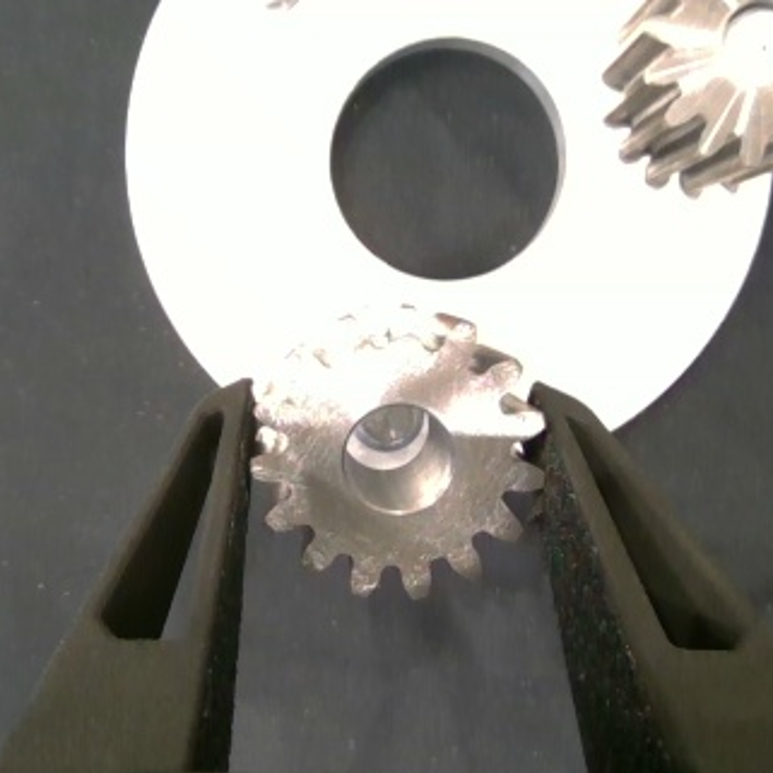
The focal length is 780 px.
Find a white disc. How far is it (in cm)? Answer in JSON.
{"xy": [603, 309], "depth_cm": 17.0}
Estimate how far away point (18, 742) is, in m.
0.068
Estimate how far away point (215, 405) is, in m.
0.112
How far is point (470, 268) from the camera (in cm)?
17.6
